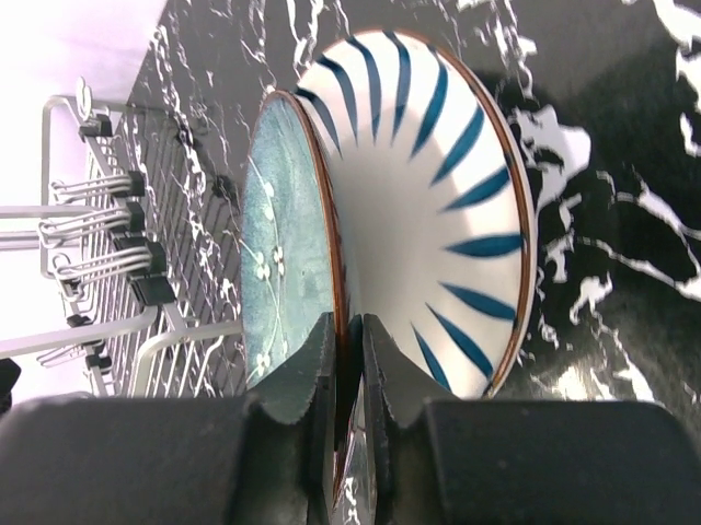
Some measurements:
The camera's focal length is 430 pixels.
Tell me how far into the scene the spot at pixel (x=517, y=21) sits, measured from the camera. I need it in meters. 0.184 m
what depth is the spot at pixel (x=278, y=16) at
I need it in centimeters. 30.8 cm
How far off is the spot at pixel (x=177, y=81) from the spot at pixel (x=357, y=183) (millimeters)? 328 mm
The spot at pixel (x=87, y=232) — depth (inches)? 14.5 in
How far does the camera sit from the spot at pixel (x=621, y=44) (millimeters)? 157 mm
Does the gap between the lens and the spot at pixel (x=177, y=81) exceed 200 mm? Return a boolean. True
